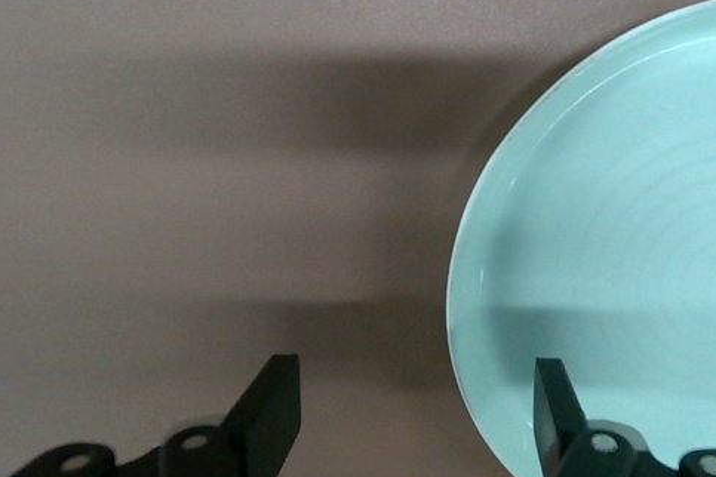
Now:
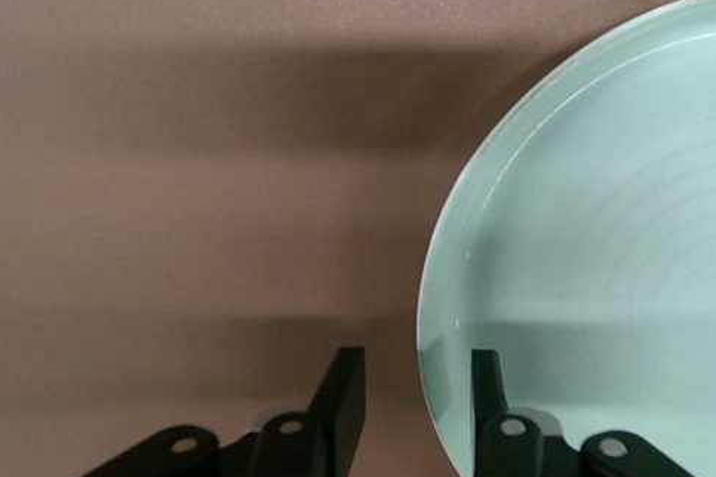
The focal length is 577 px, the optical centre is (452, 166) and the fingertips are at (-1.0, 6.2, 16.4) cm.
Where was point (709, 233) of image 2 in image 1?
[711, 218]
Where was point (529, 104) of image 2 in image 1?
[551, 98]
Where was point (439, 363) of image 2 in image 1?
[465, 345]
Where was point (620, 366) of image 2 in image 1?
[631, 345]
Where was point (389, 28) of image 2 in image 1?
[426, 27]
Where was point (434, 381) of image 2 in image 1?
[462, 363]
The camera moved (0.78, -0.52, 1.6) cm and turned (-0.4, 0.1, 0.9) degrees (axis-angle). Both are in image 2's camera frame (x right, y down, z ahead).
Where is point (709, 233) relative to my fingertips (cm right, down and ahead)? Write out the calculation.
In image 1: (711, 218)
Lens distortion: small
Without the rotation = (711, 218) rotated by (0.4, -0.1, -0.9) degrees = (710, 210)
Disparity in y = 210 − 233 = -23 px
Pixels from centre = 210 − 166 = 44 px
Depth = (focal length × move down − pixels from centre × move ahead) / disparity = (577 × (-0.52) − 44 × 1.6) / (-23) = (-300.04 − 70.4) / (-23) = -370.44 / (-23) = 16.1 cm
Right of the camera = (x − centre x) × depth / focal length = (709 − 452) × 16.1 / 577 = 7.2 cm
Down from the camera = (y − centre y) × depth / focal length = (233 − 166) × 16.1 / 577 = 1.9 cm
From the fingertips = (right, down, depth) − fingertips = (7.2, 1.9, 16.1) − (-1.0, 6.2, 16.4) = (8.2, -4.3, -0.3) cm
Between the fingers? no
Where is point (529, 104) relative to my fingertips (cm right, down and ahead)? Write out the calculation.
In image 1: (551, 98)
Lens distortion: small
Without the rotation = (551, 98) rotated by (0.4, -0.1, -0.9) degrees = (549, 92)
Disparity in x = 549 − 529 = 20 px
Pixels from centre = 549 − 452 = 97 px
Depth = (focal length × move right − pixels from centre × move ahead) / disparity = (577 × 0.78 − 97 × 1.6) / 20 = (450.06 − 155.2) / 20 = 294.86 / 20 = 14.7 cm
Right of the camera = (x − centre x) × depth / focal length = (529 − 452) × 14.7 / 577 = 2.0 cm
Down from the camera = (y − centre y) × depth / focal length = (104 − 166) × 14.7 / 577 = -1.6 cm
From the fingertips = (right, down, depth) − fingertips = (2.0, -1.6, 14.7) − (-1.0, 6.2, 16.4) = (3.0, -7.8, -1.7) cm
Between the fingers? no
